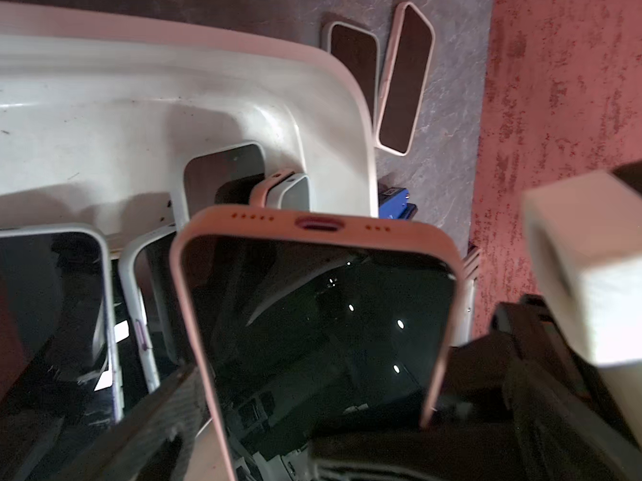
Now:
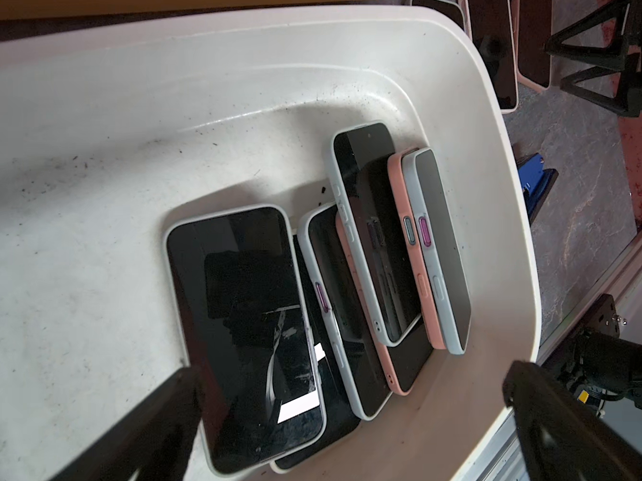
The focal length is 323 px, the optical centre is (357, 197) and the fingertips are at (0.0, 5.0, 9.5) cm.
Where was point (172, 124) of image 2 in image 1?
out of view
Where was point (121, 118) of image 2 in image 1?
out of view
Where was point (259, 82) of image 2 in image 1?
[92, 68]
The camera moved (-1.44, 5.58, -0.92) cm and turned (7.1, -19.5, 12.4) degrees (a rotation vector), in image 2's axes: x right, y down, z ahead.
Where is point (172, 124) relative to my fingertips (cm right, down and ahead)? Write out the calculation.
Same point in image 1: out of view, so can't triangulate
Depth ≈ 19.5 cm
Right of the camera ≈ -11.2 cm
Down from the camera ≈ -4.1 cm
Offset = (right, down, depth) - fingertips = (-11.2, -4.1, 19.5) - (0.0, 5.0, 9.5) = (-11.2, -9.1, 10.0) cm
Between the fingers? no
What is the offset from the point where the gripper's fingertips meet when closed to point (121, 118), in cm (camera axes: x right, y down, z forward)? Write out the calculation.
Same point in image 1: out of view, so can't triangulate
Depth ≈ 17.2 cm
Right of the camera ≈ -12.6 cm
Down from the camera ≈ -4.0 cm
Offset = (right, down, depth) - fingertips = (-12.6, -4.0, 17.2) - (0.0, 5.0, 9.5) = (-12.6, -9.0, 7.7) cm
Between the fingers? no
